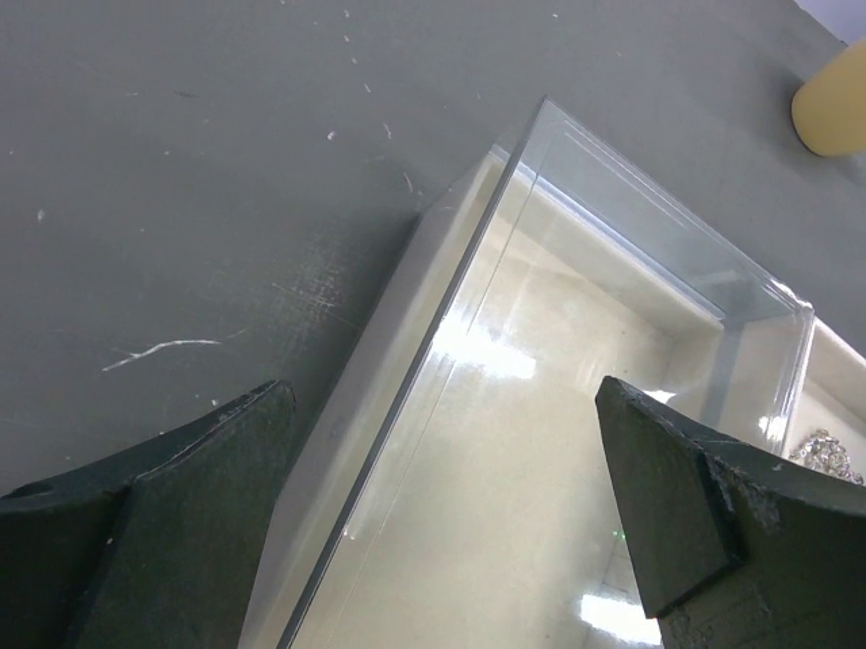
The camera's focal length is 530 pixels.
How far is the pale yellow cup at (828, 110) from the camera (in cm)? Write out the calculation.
Real size ≈ 6.4 cm
Edge pixels: (828, 64), (828, 154)
Apparent size = 154 - 64 = 90 px
Distance from the camera = focal length * real size / apparent size = 530 * 6.4 / 90 = 37.7 cm
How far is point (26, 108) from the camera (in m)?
0.198
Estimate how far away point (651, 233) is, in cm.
19.7
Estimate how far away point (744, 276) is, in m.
0.211
